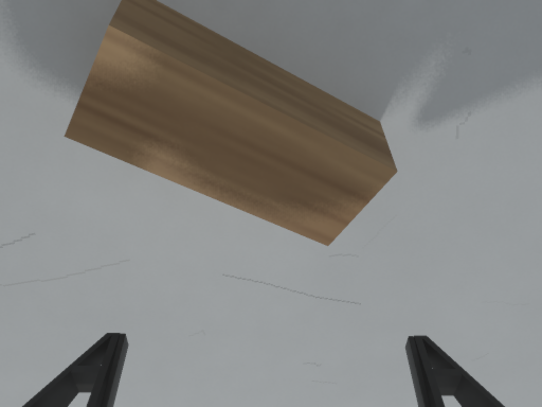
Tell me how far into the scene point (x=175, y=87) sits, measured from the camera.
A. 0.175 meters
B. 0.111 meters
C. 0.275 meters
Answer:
B
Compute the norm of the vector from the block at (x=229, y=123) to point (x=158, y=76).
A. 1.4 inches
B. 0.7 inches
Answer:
B
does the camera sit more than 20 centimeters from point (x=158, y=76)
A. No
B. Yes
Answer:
A
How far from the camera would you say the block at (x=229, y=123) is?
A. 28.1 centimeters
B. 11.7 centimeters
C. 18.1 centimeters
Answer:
B
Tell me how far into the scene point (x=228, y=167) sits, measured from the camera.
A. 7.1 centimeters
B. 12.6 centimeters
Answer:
B
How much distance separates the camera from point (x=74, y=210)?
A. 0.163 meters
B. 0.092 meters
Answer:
A
